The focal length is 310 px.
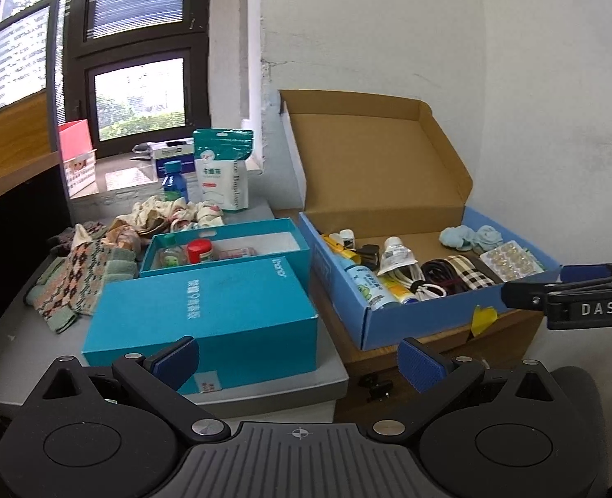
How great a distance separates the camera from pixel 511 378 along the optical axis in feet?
0.231

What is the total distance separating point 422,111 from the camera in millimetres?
615

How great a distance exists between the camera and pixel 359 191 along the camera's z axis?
501 millimetres

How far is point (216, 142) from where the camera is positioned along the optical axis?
494 mm

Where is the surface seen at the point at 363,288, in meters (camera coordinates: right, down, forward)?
(0.058, 0.040, 0.306)

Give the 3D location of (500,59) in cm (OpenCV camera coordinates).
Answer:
(49.5, -49.0, 55.5)

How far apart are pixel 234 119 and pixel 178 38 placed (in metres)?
0.514

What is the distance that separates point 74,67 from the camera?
98.3cm

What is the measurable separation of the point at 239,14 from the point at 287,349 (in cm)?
137.7

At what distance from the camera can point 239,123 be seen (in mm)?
1227

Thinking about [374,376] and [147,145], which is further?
[147,145]

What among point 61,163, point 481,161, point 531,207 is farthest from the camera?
point 481,161

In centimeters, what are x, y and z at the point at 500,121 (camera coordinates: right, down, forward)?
(49.7, -33.2, 62.6)

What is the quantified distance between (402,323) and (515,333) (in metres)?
0.257

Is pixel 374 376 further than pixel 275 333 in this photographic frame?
Yes

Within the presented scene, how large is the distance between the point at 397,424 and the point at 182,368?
86mm

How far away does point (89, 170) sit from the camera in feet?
2.022

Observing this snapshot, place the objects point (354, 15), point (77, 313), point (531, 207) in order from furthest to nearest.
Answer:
point (531, 207) > point (354, 15) > point (77, 313)

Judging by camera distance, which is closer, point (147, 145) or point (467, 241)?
point (467, 241)

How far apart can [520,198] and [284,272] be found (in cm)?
67.6

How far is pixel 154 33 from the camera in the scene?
3.420 ft

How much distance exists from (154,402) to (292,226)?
0.291 m

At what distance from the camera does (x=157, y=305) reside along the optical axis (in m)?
0.204
